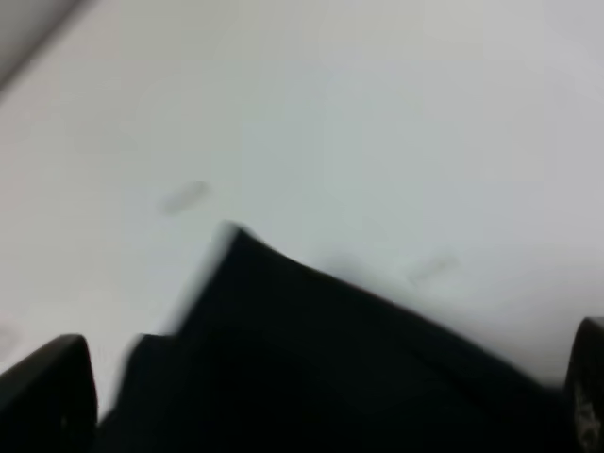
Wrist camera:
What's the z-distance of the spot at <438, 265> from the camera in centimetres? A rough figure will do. About 29 cm
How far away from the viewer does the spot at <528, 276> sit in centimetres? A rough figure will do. About 28 cm
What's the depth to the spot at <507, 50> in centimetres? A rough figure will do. About 37 cm
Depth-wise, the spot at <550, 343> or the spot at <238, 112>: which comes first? The spot at <550, 343>
